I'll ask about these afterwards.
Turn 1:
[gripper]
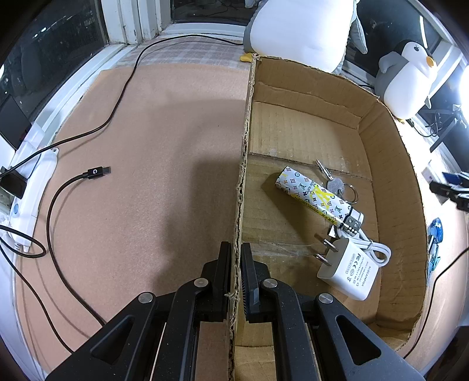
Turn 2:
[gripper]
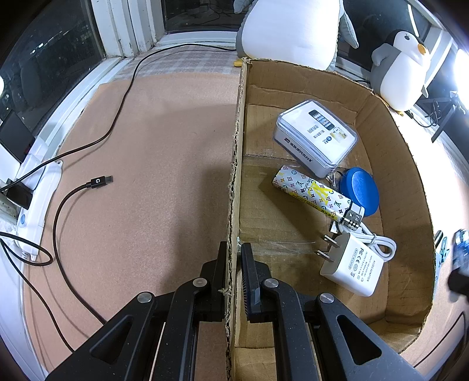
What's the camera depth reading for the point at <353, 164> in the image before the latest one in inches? Approximately 6.8 inches.
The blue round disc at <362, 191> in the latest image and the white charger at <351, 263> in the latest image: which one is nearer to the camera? The white charger, I think.
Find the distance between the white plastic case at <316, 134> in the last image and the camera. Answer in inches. Around 5.7 inches.
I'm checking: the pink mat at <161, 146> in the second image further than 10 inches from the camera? No.
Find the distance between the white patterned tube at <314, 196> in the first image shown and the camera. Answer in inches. Depth: 5.4 inches.
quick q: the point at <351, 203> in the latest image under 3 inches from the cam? No.
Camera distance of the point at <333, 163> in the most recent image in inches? Somewhere near 5.3 inches.
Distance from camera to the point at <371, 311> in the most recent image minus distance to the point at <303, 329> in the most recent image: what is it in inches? Roughly 2.4 inches farther from the camera.
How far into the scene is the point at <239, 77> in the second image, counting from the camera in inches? Somewhere near 9.0 inches.
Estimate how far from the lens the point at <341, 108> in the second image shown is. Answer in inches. 7.1 inches, roughly.
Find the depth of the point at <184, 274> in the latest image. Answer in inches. It's roughly 5.1 inches from the lens.
